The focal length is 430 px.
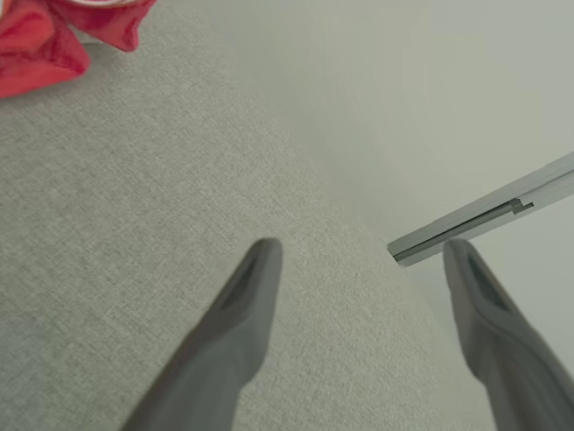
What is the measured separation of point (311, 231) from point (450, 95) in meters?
0.416

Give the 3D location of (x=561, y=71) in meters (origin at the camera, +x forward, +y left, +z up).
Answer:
(0.561, -0.396, 0.213)

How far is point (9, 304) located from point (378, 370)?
0.238 meters

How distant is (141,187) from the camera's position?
0.795 feet

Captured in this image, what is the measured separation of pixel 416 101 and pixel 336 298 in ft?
1.438

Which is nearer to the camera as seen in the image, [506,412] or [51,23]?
[506,412]

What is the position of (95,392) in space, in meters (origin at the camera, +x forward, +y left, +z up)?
(0.180, 0.073, -0.069)

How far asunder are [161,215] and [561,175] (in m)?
0.639

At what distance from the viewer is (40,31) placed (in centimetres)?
20.4

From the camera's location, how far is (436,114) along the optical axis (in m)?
0.649

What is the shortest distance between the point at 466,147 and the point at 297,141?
0.366 m

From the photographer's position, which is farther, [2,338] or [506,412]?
[2,338]

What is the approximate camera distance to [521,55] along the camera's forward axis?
57.1 centimetres

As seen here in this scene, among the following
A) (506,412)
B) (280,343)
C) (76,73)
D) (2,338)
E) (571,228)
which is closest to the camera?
(506,412)

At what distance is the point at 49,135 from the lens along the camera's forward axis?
21.9cm

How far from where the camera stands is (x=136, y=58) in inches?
11.47

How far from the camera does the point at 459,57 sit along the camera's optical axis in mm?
601

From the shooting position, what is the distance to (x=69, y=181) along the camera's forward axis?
0.214 m

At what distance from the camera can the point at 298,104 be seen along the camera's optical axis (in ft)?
2.357

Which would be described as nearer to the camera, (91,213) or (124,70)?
(91,213)

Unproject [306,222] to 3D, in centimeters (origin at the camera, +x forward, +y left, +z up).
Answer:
(34.7, -1.7, -0.6)

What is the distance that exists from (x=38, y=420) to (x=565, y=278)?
0.794m

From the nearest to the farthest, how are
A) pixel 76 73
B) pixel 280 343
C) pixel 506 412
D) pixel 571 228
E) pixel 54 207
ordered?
pixel 506 412, pixel 54 207, pixel 76 73, pixel 280 343, pixel 571 228
